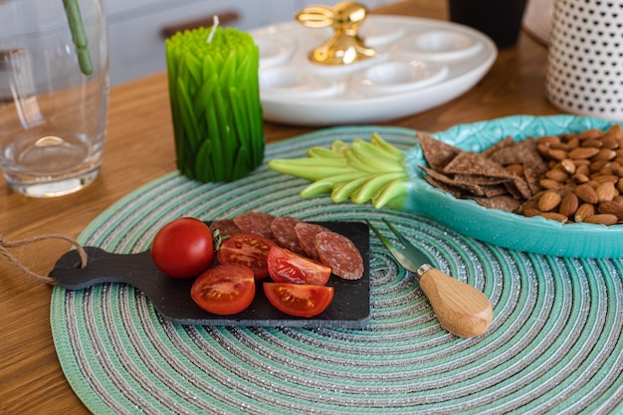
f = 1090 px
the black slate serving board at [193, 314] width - 8.4 centimetres
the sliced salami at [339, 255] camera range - 67.1 centimetres
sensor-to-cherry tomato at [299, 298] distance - 63.2 centimetres
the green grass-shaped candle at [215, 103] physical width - 6.3 centimetres
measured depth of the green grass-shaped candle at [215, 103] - 77.1 centimetres
